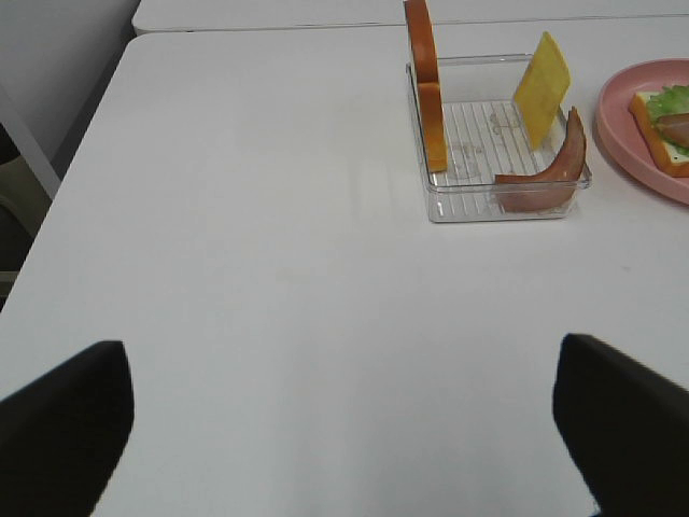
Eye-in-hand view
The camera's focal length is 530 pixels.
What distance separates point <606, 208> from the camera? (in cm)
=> I'd say 47.9 centimetres.
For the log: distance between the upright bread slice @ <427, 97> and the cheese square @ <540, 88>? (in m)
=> The distance is about 0.144 metres.
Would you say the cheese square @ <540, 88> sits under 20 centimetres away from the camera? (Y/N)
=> N
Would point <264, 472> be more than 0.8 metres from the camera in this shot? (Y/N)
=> N
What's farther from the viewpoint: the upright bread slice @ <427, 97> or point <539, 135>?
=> Point <539, 135>, by depth.
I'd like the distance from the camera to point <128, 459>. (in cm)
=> 34.9 centimetres from the camera.
